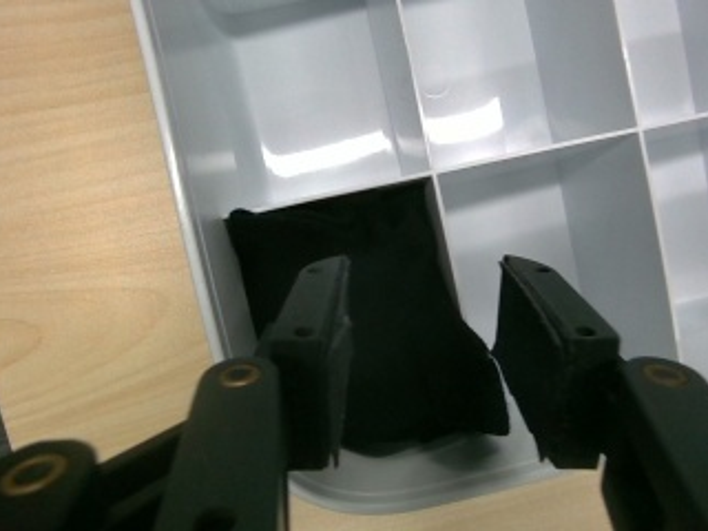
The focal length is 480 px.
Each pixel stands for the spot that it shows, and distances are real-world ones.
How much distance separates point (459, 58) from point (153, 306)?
0.498ft

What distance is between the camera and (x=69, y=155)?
182mm

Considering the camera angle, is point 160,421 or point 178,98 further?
point 160,421

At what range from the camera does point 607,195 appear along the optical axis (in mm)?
156

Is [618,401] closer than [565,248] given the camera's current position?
Yes

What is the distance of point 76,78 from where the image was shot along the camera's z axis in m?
0.180

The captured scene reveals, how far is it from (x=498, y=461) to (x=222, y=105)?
0.445ft

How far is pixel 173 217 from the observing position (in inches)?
7.27

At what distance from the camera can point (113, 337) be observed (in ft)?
0.612

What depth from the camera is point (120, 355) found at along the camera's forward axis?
187 millimetres

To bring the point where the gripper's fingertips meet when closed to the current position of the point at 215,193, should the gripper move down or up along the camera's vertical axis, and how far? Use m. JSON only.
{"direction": "up", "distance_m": 0.026}

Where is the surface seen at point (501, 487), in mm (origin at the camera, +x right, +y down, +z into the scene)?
(36, 54, 114)

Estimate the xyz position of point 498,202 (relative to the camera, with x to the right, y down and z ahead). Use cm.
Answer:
(5.8, -2.5, 18.7)

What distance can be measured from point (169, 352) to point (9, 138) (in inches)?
3.85

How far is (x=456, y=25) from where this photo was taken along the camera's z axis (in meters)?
0.183

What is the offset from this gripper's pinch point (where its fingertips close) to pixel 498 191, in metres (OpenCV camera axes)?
(0.041, -0.036, 0.075)

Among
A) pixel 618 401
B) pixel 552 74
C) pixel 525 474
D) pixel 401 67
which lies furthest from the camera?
pixel 552 74

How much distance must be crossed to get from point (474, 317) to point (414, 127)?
0.274ft

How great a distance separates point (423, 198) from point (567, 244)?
0.263 feet

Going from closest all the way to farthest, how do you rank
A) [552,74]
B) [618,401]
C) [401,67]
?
1. [618,401]
2. [401,67]
3. [552,74]

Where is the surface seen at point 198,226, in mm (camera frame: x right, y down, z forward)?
(-36, -9, 112)

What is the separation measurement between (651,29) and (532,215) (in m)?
0.090

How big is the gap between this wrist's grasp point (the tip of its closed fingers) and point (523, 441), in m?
0.052

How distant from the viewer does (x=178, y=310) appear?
187 millimetres

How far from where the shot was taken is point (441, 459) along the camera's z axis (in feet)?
0.421

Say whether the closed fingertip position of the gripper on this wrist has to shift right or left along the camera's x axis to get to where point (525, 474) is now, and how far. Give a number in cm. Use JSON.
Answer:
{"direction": "right", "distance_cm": 2.6}

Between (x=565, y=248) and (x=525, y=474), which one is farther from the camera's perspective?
(x=565, y=248)
